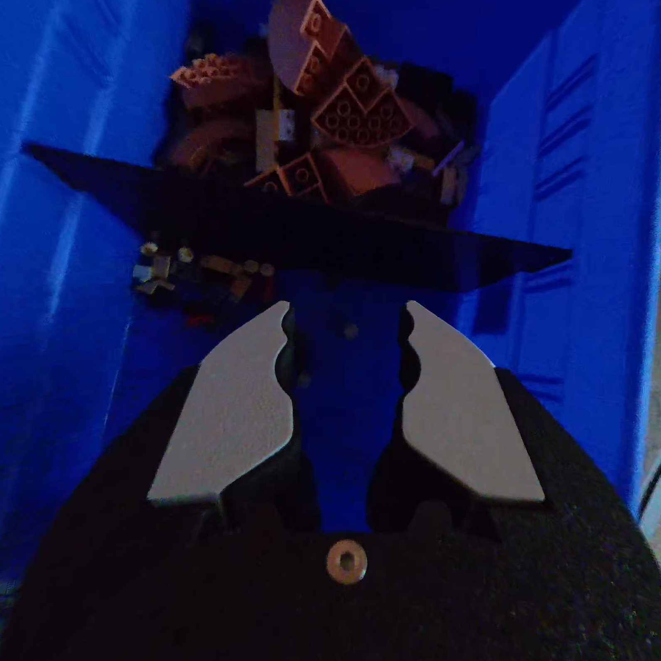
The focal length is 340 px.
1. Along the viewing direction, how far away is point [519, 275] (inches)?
6.1 inches from the camera.
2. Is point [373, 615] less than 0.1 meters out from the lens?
Yes.
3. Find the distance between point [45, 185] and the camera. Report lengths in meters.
0.123 meters or so.
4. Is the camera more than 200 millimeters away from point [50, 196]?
No.
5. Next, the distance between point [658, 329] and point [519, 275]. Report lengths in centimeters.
About 115.4 centimeters, straight-line.
